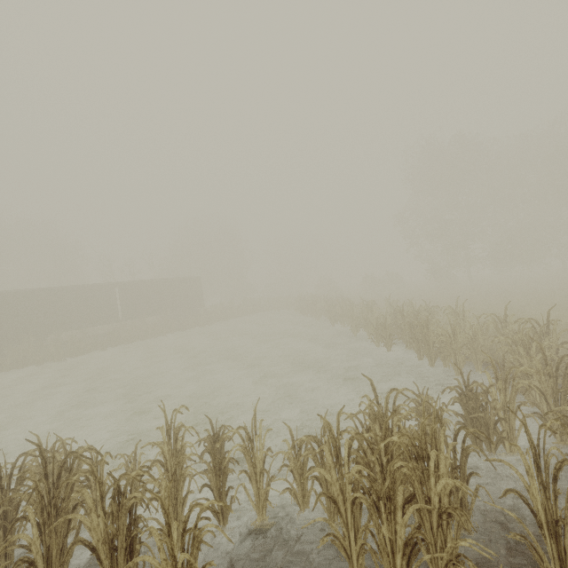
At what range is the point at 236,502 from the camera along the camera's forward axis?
5035 mm

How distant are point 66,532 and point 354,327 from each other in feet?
46.9

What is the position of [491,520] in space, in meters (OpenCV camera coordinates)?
(2.89, 3.30, 3.97)

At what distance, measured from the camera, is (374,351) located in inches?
518

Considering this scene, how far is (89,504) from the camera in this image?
3.25 meters

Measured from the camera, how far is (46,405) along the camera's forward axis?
12695mm

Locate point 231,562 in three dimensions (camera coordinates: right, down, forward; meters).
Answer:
(-0.72, 3.81, 3.89)

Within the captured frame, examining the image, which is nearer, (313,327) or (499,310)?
(499,310)

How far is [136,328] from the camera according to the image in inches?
1024

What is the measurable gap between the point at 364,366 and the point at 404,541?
8.60 meters

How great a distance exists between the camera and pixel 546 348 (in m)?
6.98

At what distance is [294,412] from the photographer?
8.49 meters

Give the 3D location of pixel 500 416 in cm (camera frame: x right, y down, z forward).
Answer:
(398, 243, 521)

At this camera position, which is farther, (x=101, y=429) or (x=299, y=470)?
(x=101, y=429)

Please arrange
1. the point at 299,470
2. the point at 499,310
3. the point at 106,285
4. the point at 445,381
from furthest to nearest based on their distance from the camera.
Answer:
the point at 106,285 → the point at 499,310 → the point at 445,381 → the point at 299,470

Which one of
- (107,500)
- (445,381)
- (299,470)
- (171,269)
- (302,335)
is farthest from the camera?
(171,269)

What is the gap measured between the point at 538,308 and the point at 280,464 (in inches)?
645

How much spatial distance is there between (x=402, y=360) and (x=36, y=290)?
2689cm

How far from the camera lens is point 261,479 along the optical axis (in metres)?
4.52

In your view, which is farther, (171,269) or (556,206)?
(171,269)
